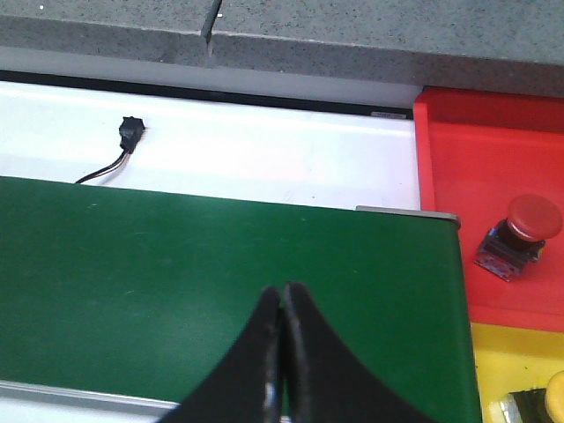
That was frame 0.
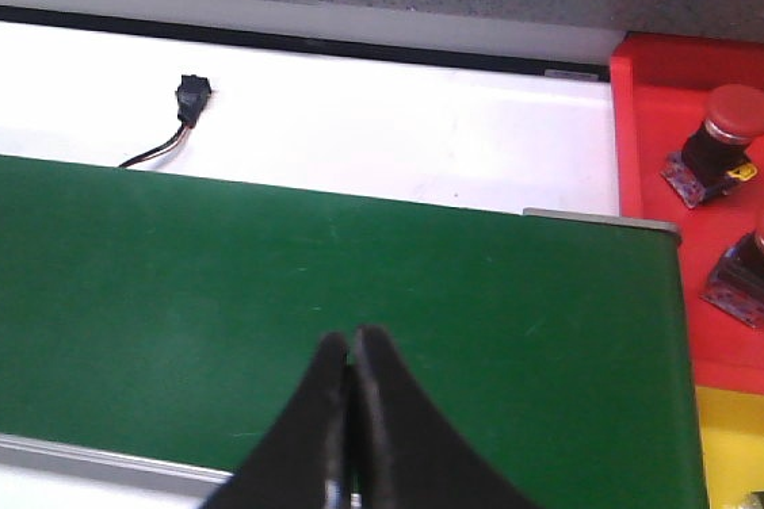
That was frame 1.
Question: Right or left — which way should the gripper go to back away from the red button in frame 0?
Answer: left

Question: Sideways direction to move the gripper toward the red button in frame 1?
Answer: right

